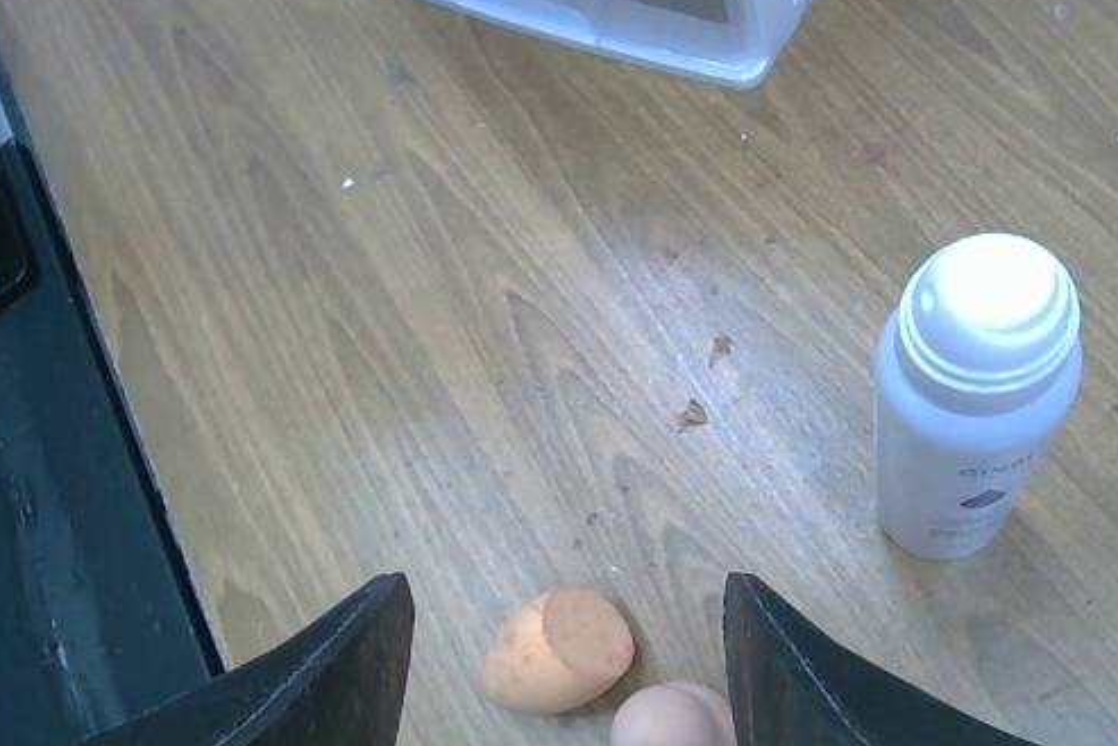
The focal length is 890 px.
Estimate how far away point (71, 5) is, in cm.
52.9
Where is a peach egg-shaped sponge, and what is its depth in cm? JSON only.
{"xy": [565, 645], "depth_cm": 29.3}
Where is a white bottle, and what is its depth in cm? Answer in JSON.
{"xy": [980, 350], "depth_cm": 16.7}
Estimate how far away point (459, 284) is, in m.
0.39
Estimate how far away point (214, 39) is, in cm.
48.2
